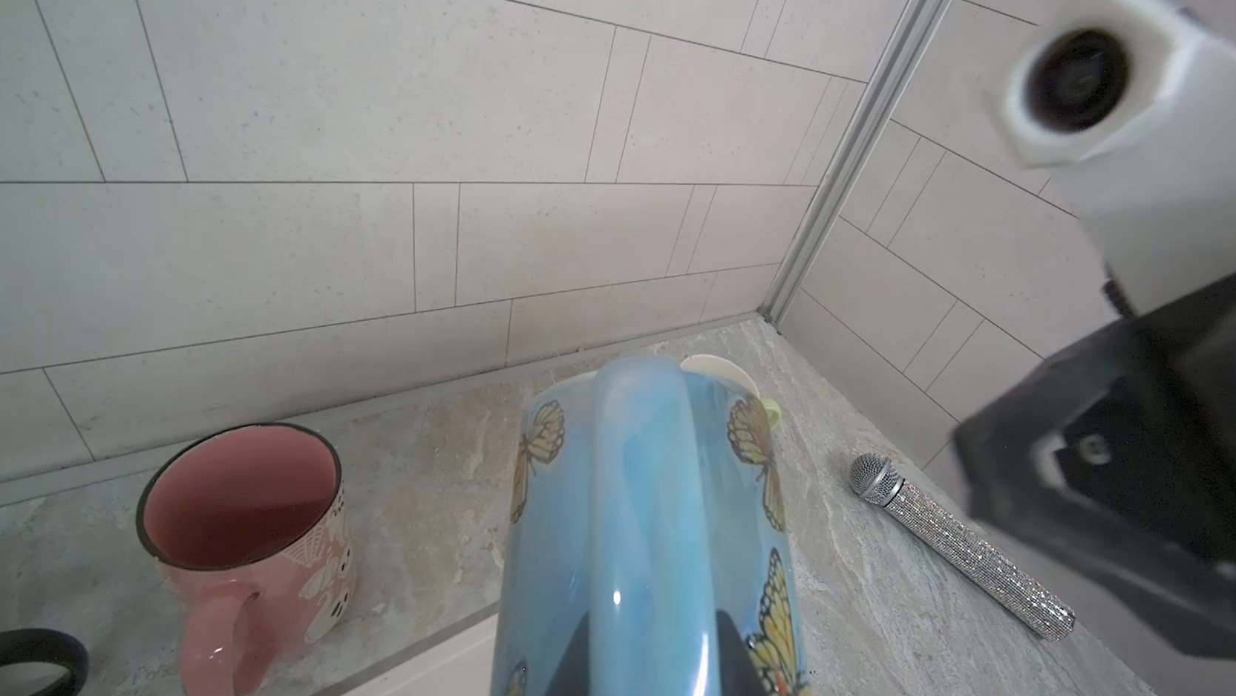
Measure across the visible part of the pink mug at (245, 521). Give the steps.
Actual size ≈ 13.0 cm
Edge pixels: (219, 432), (286, 658)
Size in pixels = √((286 − 219)² + (658 − 432)²) = 236 px
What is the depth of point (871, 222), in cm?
69.0
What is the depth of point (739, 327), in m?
0.73
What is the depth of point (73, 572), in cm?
30.8
